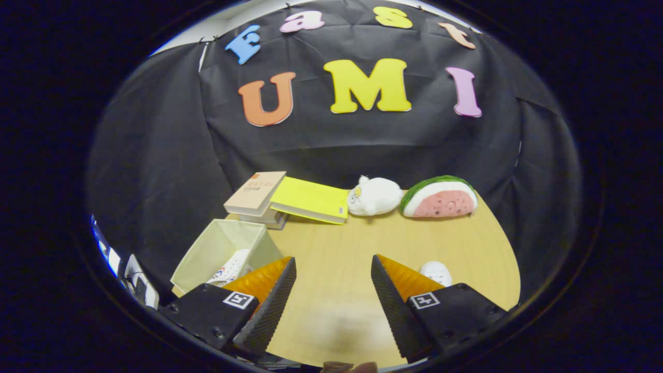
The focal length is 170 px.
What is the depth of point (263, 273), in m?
0.104
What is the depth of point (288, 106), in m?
0.666
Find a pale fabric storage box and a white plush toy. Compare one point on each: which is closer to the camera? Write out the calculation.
Pale fabric storage box: pixel (207, 248), depth ≈ 33.0 cm
White plush toy: pixel (376, 196), depth ≈ 51.7 cm
Depths: 33.0 < 51.7
Closer to the camera: pale fabric storage box
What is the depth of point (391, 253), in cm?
40.9
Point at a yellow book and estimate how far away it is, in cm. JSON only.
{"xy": [311, 199], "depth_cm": 55.4}
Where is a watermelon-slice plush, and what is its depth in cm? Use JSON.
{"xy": [440, 197], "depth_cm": 44.2}
